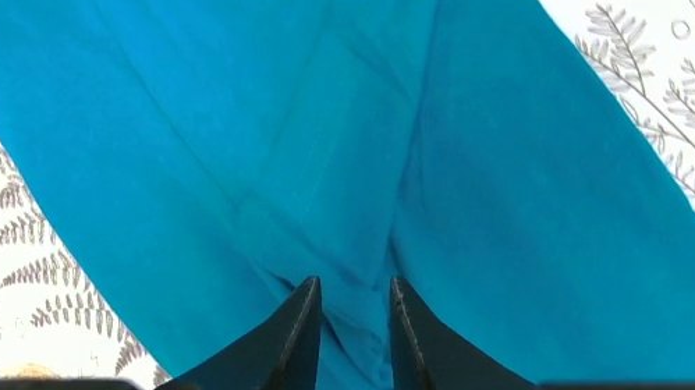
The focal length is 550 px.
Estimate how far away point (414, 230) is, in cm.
20.0
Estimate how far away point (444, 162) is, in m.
0.199
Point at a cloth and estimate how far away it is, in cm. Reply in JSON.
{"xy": [279, 82], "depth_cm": 20.6}
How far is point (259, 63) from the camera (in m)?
0.207
